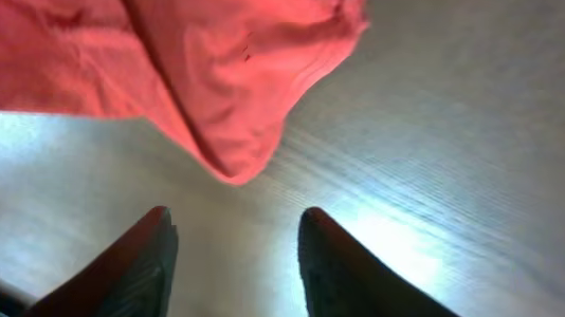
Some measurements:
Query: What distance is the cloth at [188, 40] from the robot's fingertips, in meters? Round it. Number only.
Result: 0.18
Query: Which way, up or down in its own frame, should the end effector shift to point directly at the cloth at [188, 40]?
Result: up
